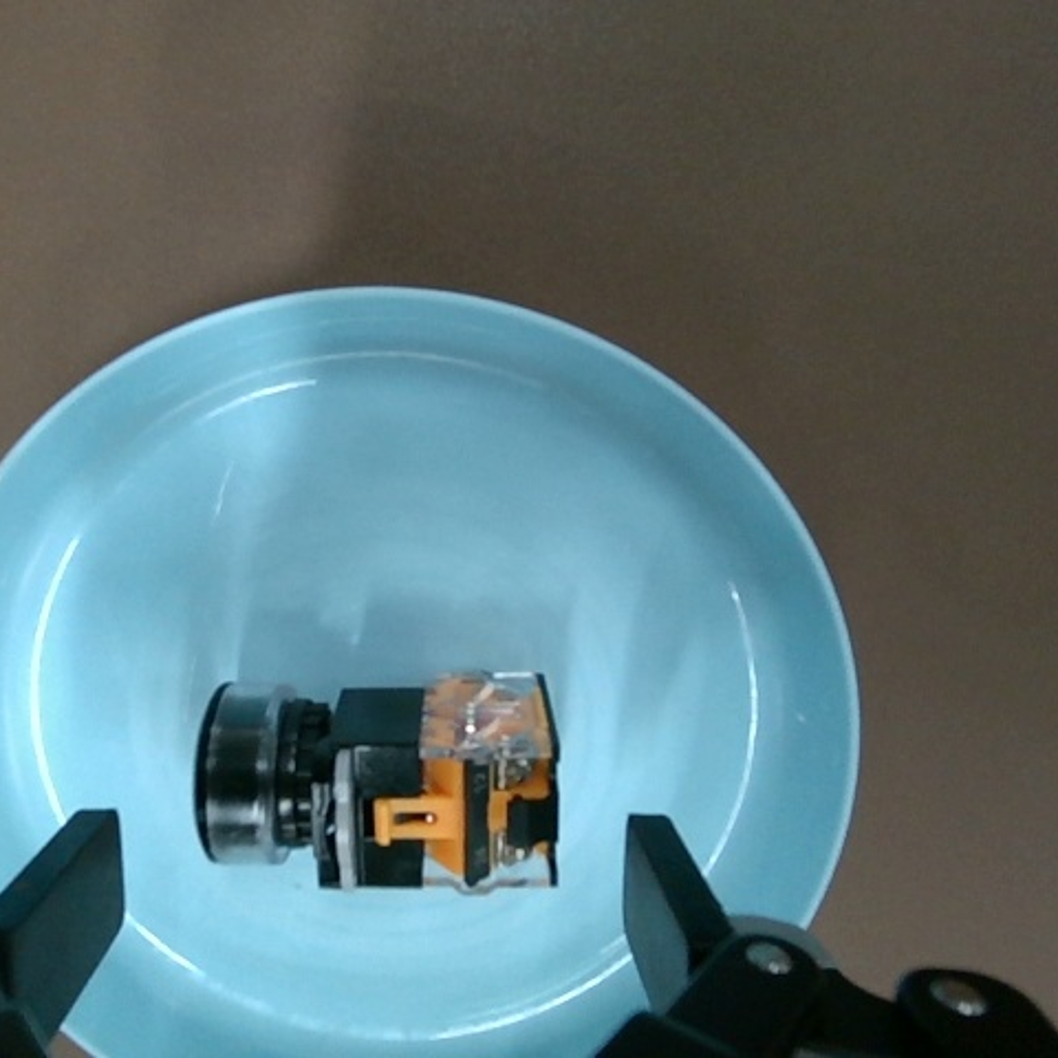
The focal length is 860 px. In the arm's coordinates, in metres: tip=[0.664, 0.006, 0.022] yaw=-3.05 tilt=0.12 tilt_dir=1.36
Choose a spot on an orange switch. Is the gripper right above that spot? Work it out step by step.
Orange switch: at (375, 781)
Going straight down, the gripper lands at: (372, 861)
Offset right in the picture ≈ 0.002 m
Offset up in the picture ≈ 0.022 m
Picture right, in the arm's axes = (cos(yaw), sin(yaw)) = (cos(-3.05), sin(-3.05)) = (-0.996, -0.091)
Picture up, in the arm's axes = (-sin(yaw), cos(yaw)) = (0.091, -0.996)
Move = offset right × picture right + offset up × picture up = 0.002 × (-0.996, -0.091) + 0.022 × (0.091, -0.996) = (0.000, -0.022) m
Target = tip + move = (0.664, 0.006) + (0.000, -0.022) = (0.664, -0.016) m
Length of the move = √(0.000² + (-0.022)²) = 0.022 m
Lined up (within 0.02 m)? 0.022 ≥ 0.02, so no
